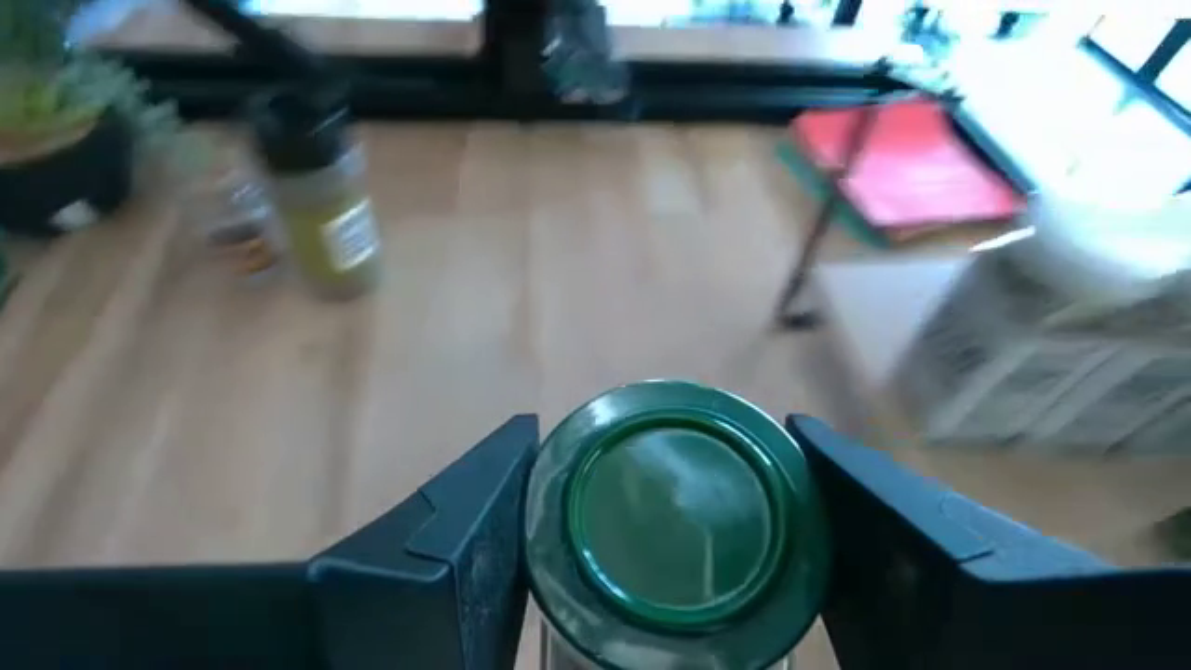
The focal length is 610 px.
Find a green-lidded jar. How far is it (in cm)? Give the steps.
Position in the image: (676, 527)
Edge pixels: (525, 525), (825, 525)
Apparent size = 825 − 525 = 300 px
True size ≈ 4.2 cm
Depth = focal length × true size / apparent size = 610 × 4.2 / 300 = 8.5 cm
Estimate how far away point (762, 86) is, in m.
0.52
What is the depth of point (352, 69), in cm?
45.5
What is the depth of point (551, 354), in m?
0.33
